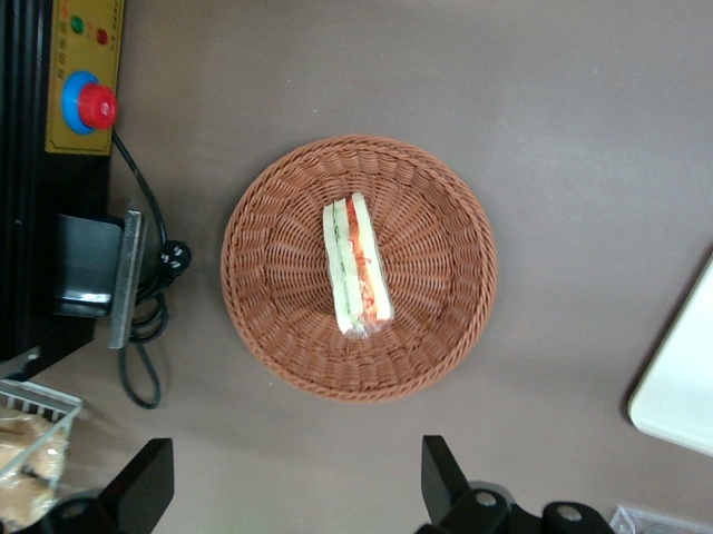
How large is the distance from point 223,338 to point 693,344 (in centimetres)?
57.2

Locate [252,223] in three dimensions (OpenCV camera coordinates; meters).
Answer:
(-0.114, -0.053, 0.462)

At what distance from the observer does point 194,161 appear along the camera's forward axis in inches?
19.23

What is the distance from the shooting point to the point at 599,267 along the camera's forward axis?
503 mm

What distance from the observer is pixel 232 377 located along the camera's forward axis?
0.551 meters

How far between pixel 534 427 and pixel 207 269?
0.457 m

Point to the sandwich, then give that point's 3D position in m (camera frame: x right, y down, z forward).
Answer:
[357,277], at (-0.002, 0.005, 0.413)

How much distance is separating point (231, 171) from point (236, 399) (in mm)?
288

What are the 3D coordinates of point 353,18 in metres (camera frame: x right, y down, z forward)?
(-0.006, -0.266, 0.450)

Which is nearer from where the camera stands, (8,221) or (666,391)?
(8,221)

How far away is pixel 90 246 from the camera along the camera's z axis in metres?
0.444

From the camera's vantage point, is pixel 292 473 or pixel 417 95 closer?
pixel 417 95

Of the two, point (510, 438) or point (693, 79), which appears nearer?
point (693, 79)

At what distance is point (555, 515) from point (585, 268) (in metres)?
0.466

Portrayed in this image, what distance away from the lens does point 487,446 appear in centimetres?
56.3

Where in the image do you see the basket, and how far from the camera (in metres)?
[269, 277], 0.503 metres

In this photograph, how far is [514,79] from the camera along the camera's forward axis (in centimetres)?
45.8

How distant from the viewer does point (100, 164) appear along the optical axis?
472mm

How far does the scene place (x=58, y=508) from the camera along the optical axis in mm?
98
